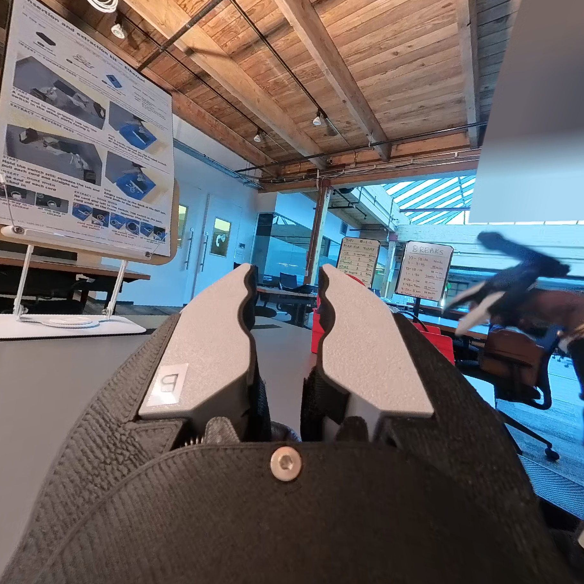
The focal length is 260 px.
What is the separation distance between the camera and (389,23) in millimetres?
2425

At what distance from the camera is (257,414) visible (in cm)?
23.7

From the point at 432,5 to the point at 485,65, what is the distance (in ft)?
3.10

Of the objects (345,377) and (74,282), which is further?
(74,282)

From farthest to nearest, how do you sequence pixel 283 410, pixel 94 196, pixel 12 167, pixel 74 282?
pixel 74 282 → pixel 94 196 → pixel 12 167 → pixel 283 410

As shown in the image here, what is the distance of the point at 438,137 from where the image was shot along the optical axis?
3.97 meters

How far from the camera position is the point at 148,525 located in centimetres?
4.3

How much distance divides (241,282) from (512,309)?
47.7cm

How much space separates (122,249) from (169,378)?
53.7 cm

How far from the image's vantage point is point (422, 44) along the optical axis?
8.458 feet

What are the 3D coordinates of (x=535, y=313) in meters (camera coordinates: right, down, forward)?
(0.369, 0.032, 0.398)

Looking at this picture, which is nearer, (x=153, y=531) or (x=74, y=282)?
(x=153, y=531)

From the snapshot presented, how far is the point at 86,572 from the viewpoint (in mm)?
38

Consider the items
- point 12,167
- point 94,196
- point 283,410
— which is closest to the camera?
point 283,410

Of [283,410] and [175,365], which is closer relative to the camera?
[175,365]

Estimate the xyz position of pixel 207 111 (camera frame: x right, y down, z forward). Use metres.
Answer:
(-1.424, -3.036, 4.238)

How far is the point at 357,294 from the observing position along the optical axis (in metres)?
0.10

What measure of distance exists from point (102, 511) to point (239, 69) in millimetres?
4336

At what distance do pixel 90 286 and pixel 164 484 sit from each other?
74.56 inches

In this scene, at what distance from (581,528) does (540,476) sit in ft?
5.80

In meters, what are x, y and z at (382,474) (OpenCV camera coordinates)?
(0.017, 0.034, 0.049)

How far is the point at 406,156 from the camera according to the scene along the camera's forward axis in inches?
168.77

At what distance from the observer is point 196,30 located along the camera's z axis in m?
2.72
